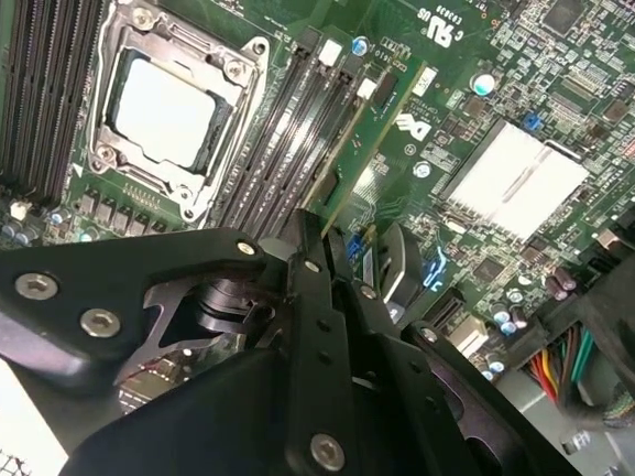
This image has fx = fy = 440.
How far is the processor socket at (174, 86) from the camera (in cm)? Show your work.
Real span: about 8.2 cm
Edges: (145, 185), (192, 27)
Apparent span = sqrt((192 - 145)^2 + (185 - 27)^2) = 165 px
Distance = focal length * real span / apparent span = 440 * 8.2 / 165 = 21.9 cm
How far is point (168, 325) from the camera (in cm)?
10.3
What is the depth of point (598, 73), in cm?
17.6
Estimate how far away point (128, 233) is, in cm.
25.6
